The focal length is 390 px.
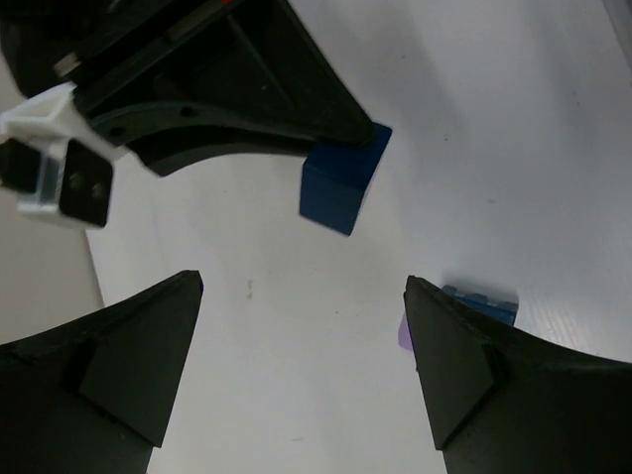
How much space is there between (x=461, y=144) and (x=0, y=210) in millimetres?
611

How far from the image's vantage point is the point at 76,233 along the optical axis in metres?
0.625

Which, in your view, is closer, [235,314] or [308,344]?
[308,344]

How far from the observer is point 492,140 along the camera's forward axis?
309mm

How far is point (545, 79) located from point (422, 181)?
0.382 feet

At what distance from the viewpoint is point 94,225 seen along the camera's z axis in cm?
21.5

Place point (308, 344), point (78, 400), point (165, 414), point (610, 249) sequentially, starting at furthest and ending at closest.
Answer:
point (308, 344), point (610, 249), point (165, 414), point (78, 400)

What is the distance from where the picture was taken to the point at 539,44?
28.8 cm

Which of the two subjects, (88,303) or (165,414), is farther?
(88,303)

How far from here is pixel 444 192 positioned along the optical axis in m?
0.331

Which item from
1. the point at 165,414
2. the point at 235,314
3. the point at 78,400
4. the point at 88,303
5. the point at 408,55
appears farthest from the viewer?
the point at 88,303

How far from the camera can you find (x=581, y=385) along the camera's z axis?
2.03 inches

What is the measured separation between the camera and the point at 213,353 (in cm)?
49.0

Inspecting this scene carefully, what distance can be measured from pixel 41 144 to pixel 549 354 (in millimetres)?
221

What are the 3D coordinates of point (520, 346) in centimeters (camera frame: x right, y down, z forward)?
(4.2, 2.3, 7.9)

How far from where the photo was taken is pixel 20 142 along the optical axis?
18.1cm

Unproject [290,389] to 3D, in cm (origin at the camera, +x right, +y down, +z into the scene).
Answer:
(-2.9, 16.9, 43.1)

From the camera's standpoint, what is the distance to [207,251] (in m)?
0.483

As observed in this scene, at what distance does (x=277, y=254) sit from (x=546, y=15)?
31.4 cm

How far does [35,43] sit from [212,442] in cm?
47.5

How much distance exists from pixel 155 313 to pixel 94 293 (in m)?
0.597

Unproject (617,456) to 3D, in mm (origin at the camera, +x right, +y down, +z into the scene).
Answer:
(40, 29, 50)

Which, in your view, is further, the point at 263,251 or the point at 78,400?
the point at 263,251
